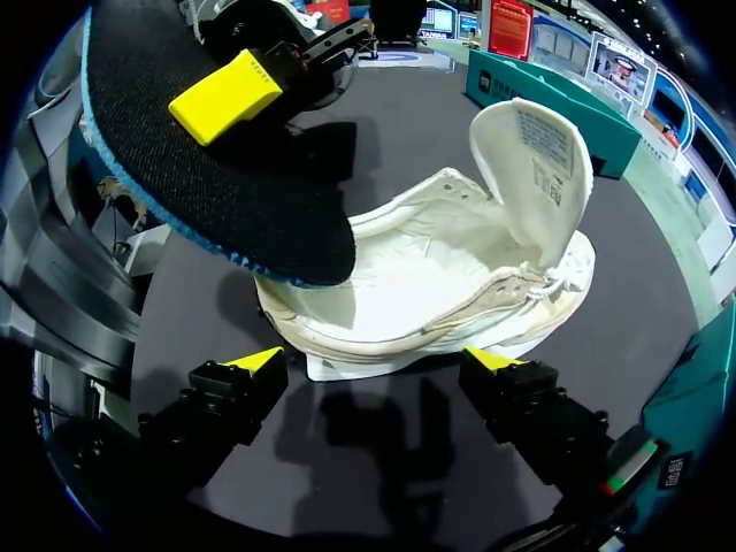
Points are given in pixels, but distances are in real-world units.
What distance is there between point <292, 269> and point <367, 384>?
That's roughly 13.8 cm.
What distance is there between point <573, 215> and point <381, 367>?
That's roughly 15.6 cm.
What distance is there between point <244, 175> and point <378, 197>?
That's roughly 22.9 cm.
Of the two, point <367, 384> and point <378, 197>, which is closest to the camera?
It looks like point <367, 384> is nearer.
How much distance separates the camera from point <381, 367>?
Around 17.0 cm.
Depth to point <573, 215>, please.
7.4 cm or so.
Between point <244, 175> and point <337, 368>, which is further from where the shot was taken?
Point <337, 368>, by depth.
